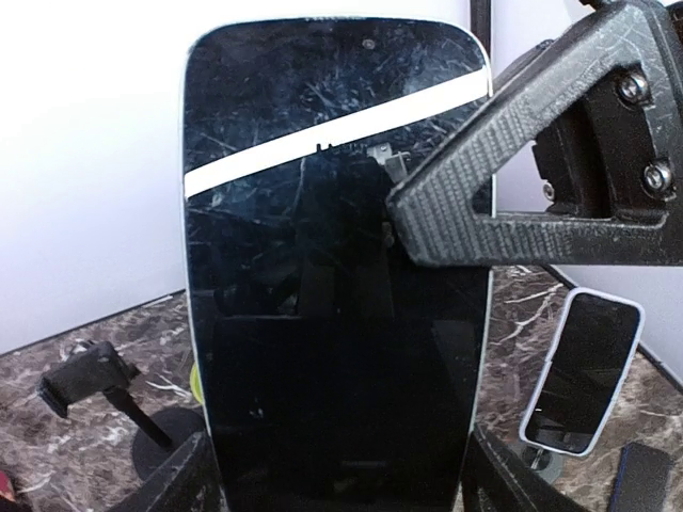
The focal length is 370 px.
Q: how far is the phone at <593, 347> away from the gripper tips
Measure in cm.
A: 26.9
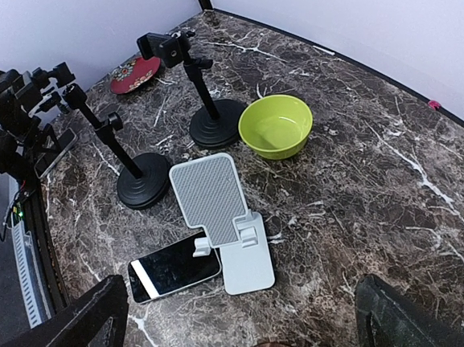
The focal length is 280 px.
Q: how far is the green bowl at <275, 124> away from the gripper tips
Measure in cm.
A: 38.2
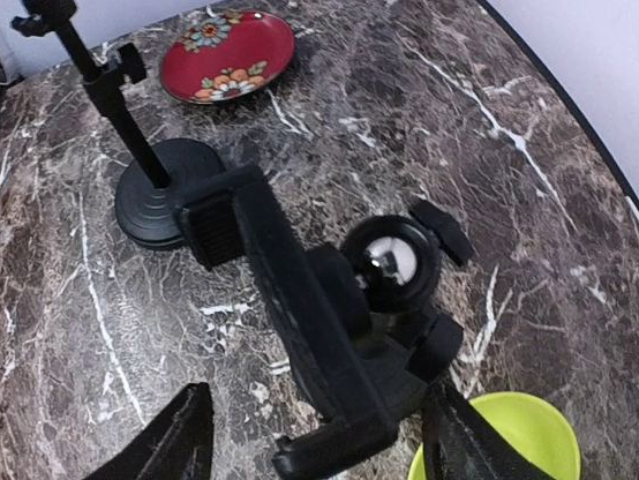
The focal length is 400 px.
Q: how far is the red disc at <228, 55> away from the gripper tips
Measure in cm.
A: 41.1
